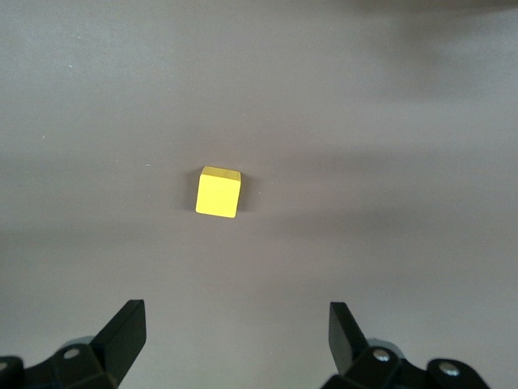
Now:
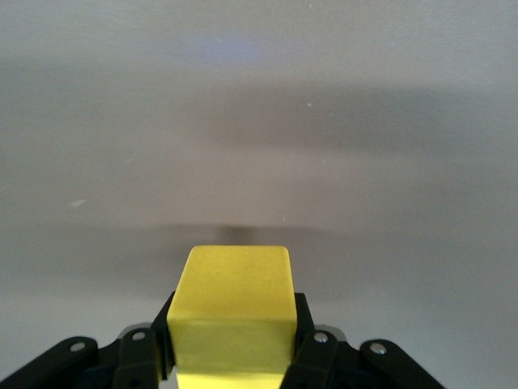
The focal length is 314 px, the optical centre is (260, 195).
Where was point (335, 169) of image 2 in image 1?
[258, 143]
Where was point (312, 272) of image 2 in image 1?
[256, 196]
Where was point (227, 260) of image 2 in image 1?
[212, 175]
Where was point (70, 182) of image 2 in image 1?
[142, 158]
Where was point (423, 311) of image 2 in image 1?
[318, 216]
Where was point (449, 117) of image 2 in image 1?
[302, 116]
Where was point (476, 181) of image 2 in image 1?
[323, 144]
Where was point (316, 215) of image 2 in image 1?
[253, 165]
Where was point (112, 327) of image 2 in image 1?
[158, 237]
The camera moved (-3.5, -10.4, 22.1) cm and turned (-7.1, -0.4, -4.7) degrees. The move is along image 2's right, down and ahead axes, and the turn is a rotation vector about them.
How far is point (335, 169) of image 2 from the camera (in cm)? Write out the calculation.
In image 1: (258, 143)
Lens distortion: small
Corrected for the turn = (258, 143) rotated by (7.1, 0.4, 4.7) degrees = (266, 102)
Shift in x = 266 - 335 = -69 px
Pixels from centre = 266 - 260 = 6 px
Depth = (focal length × move right - pixels from centre × move ahead) / shift = (314 × (-3.5) - 6 × 22.1) / (-69) = (-1099 - 132.6) / (-69) = -1231.6 / (-69) = 17.8 cm
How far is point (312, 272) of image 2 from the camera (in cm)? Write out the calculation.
In image 1: (256, 196)
Lens distortion: small
Corrected for the turn = (256, 196) rotated by (7.1, 0.4, 4.7) degrees = (260, 157)
Shift in y = 157 - 272 = -115 px
Pixels from centre = 157 - 195 = -38 px
Depth = (focal length × move down - pixels from centre × move ahead) / shift = (314 × (-10.4) - (-38) × 22.1) / (-115) = (-3265.6 - (-839.8)) / (-115) = -2425.8 / (-115) = 21.1 cm
